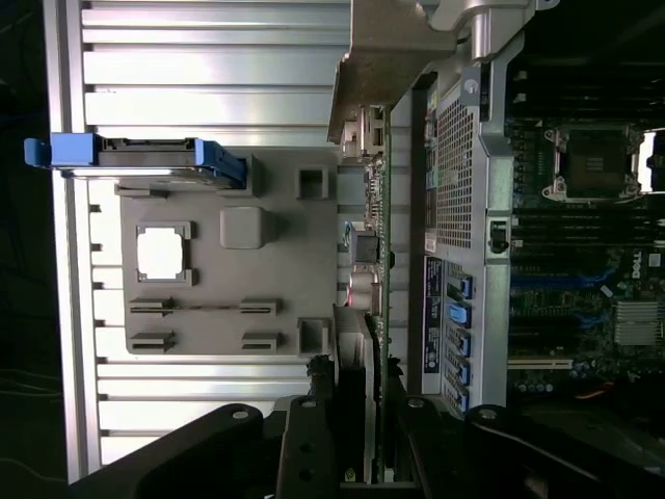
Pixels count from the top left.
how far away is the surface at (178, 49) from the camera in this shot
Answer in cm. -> I'd estimate 40.5 cm.
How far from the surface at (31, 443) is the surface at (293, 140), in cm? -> About 155.1 cm apart.
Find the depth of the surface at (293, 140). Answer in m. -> That's 0.412 m.
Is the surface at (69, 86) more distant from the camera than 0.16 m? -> Yes
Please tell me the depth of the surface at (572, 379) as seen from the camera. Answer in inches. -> Roughly 16.1 in from the viewpoint.
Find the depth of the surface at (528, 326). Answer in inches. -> 16.2 in, roughly.
